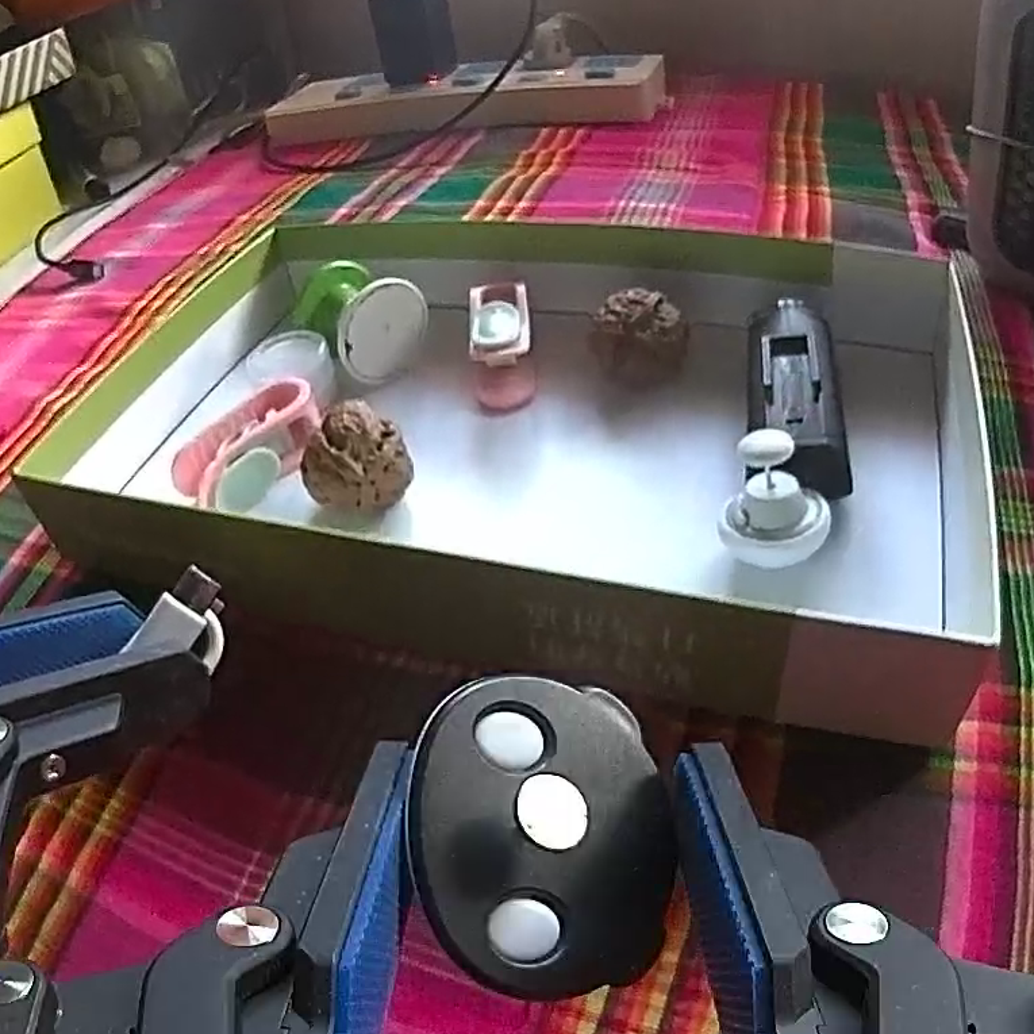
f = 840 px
### Would it be correct to say the walnut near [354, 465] sits farther from the lens than the power strip?
Options: no | yes
no

### If y counts upward from the bottom of the image, does max(y of the power strip, y of the black remote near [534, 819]) equal the y of the power strip?
Options: no | yes
yes

### If this picture were rotated 180 degrees, would the walnut end up to the right or left of the power strip?
Options: right | left
right

### Suppose you tipped the photo onto its side so its top edge faced right. Which of the walnut or the black remote would sit nearer the left edge?
Options: the black remote | the walnut
the black remote

### If the photo is trimmed a little at a time from the bottom, which of the walnut or the power strip gets cut off first?
Options: the power strip | the walnut
the walnut

### To push the black remote toward the walnut, should I put my hand on the right or left side of the black remote, as seen from the camera?
Options: right | left
right

